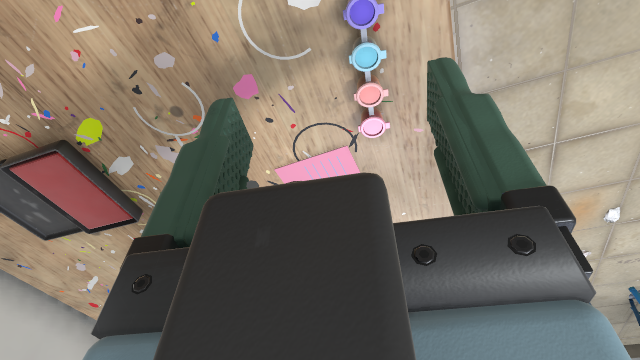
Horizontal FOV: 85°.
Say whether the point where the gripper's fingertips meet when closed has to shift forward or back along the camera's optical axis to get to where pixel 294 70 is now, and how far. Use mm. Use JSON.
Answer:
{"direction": "forward", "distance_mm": 115}

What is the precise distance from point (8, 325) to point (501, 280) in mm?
665

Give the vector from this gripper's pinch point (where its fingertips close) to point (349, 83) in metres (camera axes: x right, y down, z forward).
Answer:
(0.018, -0.044, 0.123)

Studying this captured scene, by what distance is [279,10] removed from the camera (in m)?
0.24

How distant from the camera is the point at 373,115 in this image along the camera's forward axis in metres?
0.28

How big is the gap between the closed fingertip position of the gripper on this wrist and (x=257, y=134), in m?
0.17

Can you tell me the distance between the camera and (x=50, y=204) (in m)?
0.36

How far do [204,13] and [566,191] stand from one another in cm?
163.0

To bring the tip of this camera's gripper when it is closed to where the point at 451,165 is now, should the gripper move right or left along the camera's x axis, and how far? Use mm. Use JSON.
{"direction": "right", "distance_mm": 40}

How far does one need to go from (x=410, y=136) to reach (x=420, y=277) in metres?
0.26

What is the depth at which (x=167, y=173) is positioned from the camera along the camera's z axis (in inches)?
13.79

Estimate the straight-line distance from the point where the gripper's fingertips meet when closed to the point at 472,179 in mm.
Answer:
79

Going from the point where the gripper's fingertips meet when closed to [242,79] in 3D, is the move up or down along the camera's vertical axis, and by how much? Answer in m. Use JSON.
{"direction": "up", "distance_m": 0.047}

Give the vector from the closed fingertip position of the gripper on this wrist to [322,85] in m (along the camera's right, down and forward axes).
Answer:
(-0.003, -0.043, 0.124)

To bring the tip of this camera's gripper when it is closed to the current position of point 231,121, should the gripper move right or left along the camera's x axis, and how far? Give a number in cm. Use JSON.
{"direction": "left", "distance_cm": 4.2}

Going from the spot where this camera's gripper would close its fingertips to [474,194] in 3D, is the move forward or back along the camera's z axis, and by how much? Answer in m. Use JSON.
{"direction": "back", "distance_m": 0.065}

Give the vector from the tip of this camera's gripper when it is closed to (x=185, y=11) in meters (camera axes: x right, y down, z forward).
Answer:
(-0.098, -0.084, 0.086)

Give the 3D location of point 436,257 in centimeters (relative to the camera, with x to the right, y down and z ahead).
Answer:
(2.2, 1.5, 6.7)

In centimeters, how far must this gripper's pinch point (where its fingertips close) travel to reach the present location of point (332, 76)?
12.8

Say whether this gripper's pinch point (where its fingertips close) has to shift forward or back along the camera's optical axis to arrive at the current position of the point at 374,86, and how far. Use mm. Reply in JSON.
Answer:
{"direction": "forward", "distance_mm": 103}
